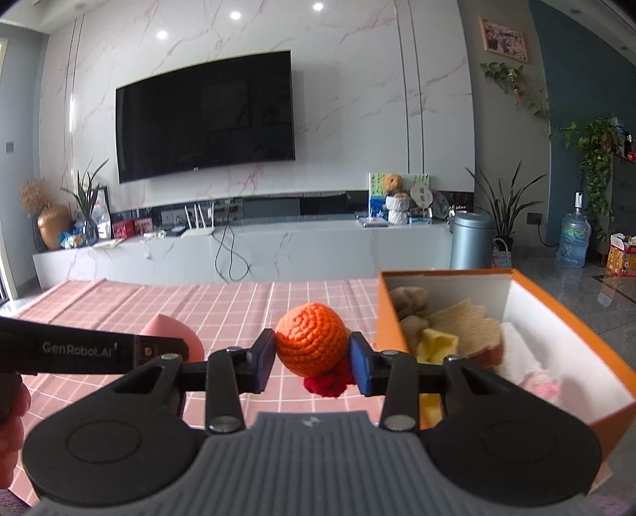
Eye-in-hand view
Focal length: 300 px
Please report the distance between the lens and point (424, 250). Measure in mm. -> It's about 1633 mm away.
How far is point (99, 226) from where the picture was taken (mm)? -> Roughly 1772 mm from the viewpoint.
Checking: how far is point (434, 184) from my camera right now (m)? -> The depth is 1.750 m.
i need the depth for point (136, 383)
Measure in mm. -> Estimated at 70 mm.
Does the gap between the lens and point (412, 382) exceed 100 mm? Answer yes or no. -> No
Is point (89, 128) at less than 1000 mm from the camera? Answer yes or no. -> No
